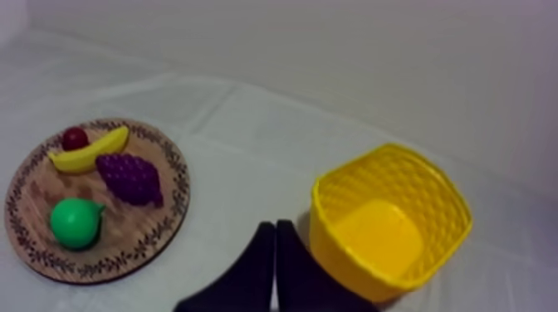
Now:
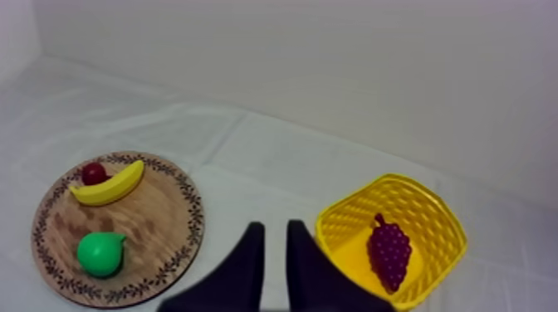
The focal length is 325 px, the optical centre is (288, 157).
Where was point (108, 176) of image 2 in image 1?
[90, 142]
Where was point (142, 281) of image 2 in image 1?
[119, 255]
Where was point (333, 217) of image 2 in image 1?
[330, 187]
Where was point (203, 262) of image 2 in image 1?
[187, 235]
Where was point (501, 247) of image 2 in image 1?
[502, 232]
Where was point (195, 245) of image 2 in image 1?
[179, 216]
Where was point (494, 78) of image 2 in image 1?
[497, 56]
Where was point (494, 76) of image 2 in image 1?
[497, 54]
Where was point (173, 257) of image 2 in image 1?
[155, 229]
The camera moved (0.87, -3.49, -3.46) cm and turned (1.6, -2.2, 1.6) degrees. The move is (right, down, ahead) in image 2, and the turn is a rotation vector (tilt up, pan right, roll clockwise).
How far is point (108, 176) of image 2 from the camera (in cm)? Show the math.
In image 1: (90, 142)
Lens distortion: too large to triangulate
Depth ≈ 50.0 cm
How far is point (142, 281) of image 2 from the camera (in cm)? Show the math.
In image 1: (119, 255)
Lens distortion: too large to triangulate
Depth ≈ 39.0 cm
